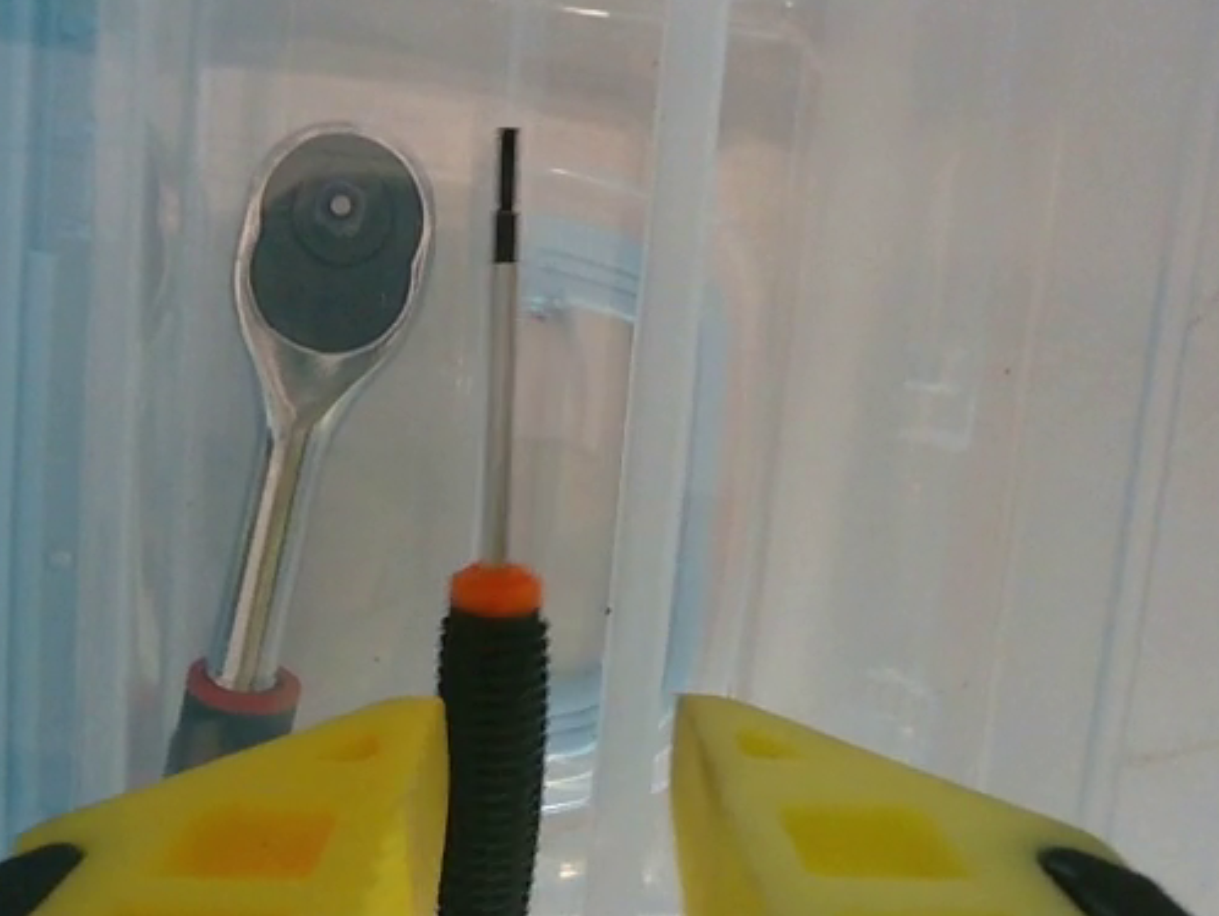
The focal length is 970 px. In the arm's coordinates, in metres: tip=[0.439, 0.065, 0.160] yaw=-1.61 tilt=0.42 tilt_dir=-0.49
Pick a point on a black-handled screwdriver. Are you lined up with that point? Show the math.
Black-handled screwdriver: at (495, 770)
Spot straight below the gripper: (535, 690)
Offset right in the picture ≈ -0.005 m
Offset up in the picture ≈ -0.008 m
Picture right, in the arm's axes = (cos(yaw), sin(yaw)) = (cos(-1.61), sin(-1.61)) = (-0.039, -0.999)
Picture up, in the arm's axes = (-sin(yaw), cos(yaw)) = (0.999, -0.039)
Move = offset right × picture right + offset up × picture up = -0.005 × (-0.039, -0.999) + (-0.008) × (0.999, -0.039) = (-0.008, 0.005) m
Target = tip + move = (0.439, 0.065) + (-0.008, 0.005) = (0.431, 0.070) m
Distance to move = √((-0.008)² + 0.005²) = 0.009 m
Lined up (within 0.02 m)? 0.009 < 0.02, so yes
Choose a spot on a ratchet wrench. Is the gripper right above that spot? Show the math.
Ratchet wrench: at (294, 451)
Spot straight below the gripper: (535, 690)
Offset right in the picture ≈ -0.028 m
Offset up in the picture ≈ 0.022 m
Picture right, in the arm's axes = (cos(yaw), sin(yaw)) = (cos(-1.61), sin(-1.61)) = (-0.039, -0.999)
Picture up, in the arm's axes = (-sin(yaw), cos(yaw)) = (0.999, -0.039)
Move = offset right × picture right + offset up × picture up = -0.028 × (-0.039, -0.999) + 0.022 × (0.999, -0.039) = (0.023, 0.027) m
Target = tip + move = (0.439, 0.065) + (0.023, 0.027) = (0.462, 0.092) m
Distance to move = √(0.023² + 0.027²) = 0.035 m
Lined up (within 0.02 m)? 0.035 ≥ 0.02, so no
